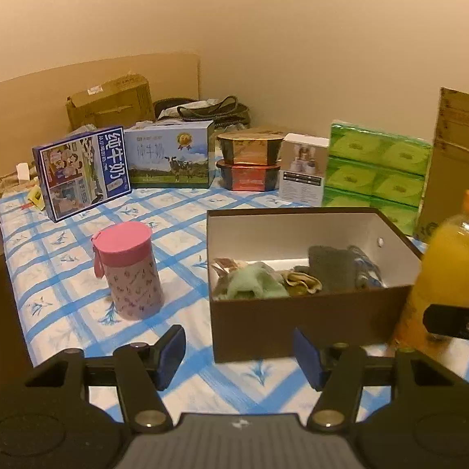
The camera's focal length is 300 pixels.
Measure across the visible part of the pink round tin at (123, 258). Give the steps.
Real size ≈ 15.7 cm
Opposite edges: (117, 223), (135, 320)
Apparent size = √((135 - 117)² + (320 - 223)²) = 99 px
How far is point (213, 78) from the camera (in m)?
1.674
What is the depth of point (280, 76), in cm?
135.8
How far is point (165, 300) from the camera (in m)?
0.512
